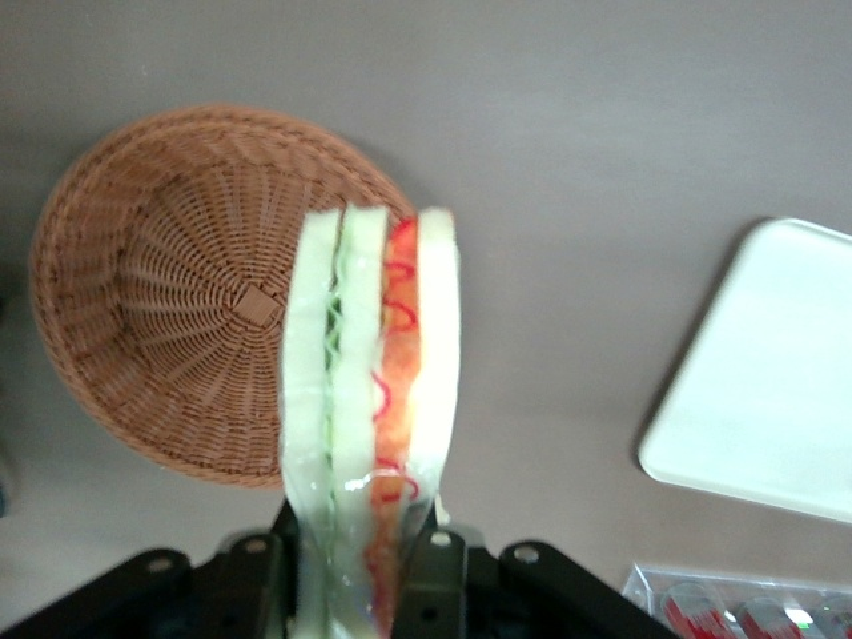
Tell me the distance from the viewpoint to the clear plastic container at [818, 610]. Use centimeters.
57.5
